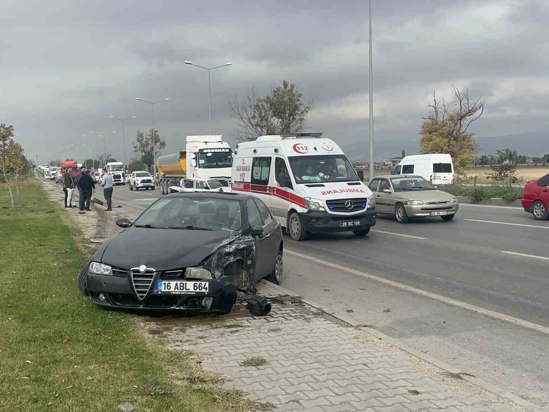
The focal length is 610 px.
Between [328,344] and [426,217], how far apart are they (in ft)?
45.2

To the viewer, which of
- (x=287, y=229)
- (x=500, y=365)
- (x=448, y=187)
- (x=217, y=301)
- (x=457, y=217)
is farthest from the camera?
(x=448, y=187)

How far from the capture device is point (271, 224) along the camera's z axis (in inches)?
368

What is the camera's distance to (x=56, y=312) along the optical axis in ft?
21.0

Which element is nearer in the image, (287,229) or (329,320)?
(329,320)

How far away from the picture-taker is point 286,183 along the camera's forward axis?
50.0 ft

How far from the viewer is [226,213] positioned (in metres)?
8.06

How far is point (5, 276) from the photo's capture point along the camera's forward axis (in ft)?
28.0

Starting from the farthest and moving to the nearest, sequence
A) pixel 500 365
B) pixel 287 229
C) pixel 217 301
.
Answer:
1. pixel 287 229
2. pixel 217 301
3. pixel 500 365

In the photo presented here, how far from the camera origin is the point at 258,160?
16.7 meters

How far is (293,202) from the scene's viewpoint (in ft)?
48.9

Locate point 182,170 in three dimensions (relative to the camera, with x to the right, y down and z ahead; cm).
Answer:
(-641, -248, 4209)

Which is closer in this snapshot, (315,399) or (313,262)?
(315,399)

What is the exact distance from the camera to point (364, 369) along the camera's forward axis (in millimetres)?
5029

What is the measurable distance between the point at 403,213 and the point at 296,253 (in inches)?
262

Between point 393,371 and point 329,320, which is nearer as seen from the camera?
point 393,371

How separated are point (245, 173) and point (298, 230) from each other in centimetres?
327

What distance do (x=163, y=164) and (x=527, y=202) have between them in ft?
108

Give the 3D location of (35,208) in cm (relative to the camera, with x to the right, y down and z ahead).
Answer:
(-1055, 13, 2634)

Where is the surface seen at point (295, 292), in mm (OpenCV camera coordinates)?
(303, 1241, 8691)

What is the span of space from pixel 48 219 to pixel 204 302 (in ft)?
49.1

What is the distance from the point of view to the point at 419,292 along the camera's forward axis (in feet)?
28.9

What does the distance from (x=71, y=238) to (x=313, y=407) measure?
11236mm
